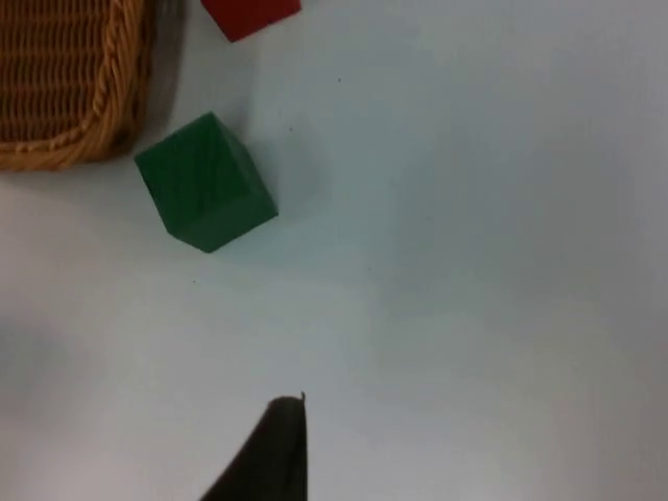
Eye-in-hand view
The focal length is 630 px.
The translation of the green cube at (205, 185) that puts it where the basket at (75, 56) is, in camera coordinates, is 0.096 meters left, 0.091 meters up and 0.077 meters forward.
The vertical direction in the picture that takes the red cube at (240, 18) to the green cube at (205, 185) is down.
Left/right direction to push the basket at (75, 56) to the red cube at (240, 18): right.
